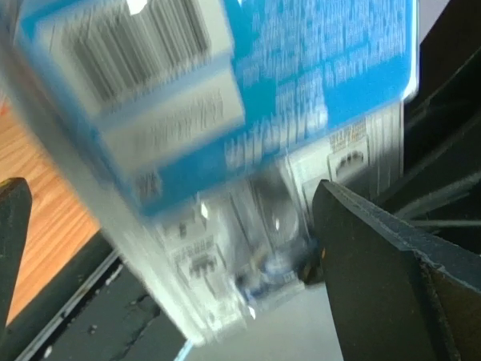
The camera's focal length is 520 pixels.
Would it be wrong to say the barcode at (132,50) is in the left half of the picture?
No
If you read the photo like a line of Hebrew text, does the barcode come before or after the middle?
After
